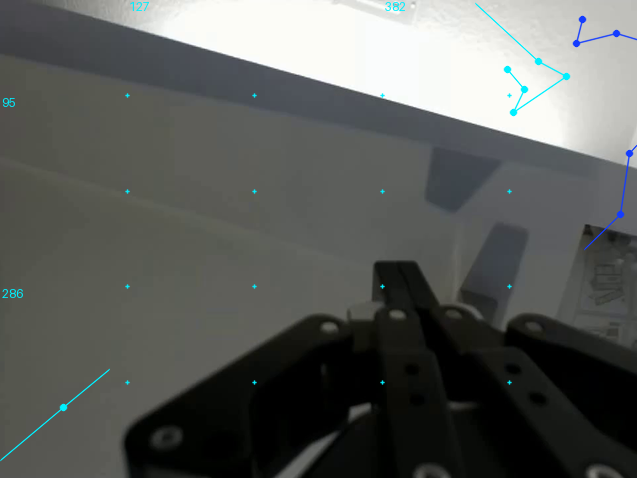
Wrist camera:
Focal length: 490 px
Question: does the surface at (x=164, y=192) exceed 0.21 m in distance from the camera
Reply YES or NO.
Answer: YES

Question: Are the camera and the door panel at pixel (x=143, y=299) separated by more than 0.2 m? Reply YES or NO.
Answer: YES

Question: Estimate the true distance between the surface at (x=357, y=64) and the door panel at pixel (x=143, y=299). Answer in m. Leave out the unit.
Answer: 0.445

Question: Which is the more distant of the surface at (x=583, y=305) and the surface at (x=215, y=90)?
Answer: surface at (x=583, y=305)

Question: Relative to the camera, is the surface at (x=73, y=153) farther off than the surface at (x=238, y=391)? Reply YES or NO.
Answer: YES

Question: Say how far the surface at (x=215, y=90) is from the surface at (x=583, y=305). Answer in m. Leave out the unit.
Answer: 0.443

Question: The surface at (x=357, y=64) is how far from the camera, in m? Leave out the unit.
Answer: 0.647

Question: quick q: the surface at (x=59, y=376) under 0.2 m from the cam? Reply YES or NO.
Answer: NO

